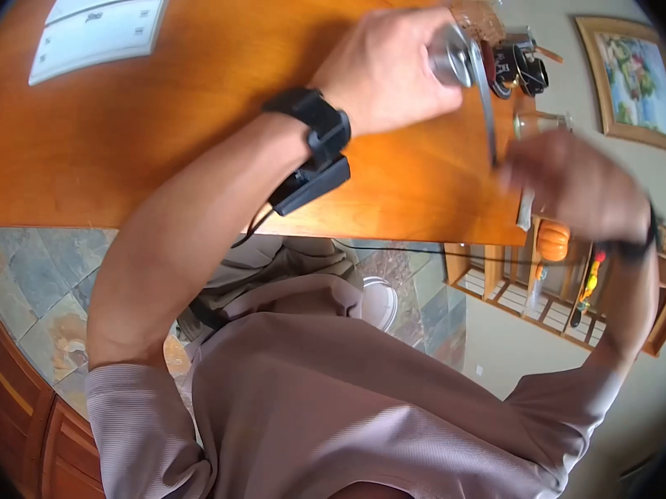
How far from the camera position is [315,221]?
0.794 ft

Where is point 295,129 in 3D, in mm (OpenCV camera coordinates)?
(-22, -72, 140)

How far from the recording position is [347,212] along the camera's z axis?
0.846 ft

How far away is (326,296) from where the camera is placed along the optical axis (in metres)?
0.415

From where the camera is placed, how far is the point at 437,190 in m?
0.319

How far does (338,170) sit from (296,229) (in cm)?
6.9

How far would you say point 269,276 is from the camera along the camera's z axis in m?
0.381

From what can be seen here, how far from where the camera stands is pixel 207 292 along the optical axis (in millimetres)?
329

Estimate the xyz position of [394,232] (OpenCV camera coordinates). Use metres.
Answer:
(0.073, -0.020, 0.299)

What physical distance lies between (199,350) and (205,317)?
0.183ft

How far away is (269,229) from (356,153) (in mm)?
114

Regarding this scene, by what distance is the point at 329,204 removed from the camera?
0.245m

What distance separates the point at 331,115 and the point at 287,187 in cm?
6.6

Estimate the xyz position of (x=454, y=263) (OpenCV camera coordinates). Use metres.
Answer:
(0.815, 0.100, 1.581)

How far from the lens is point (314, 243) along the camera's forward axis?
454 millimetres

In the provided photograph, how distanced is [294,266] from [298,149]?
0.913ft

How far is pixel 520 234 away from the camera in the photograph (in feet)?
1.755
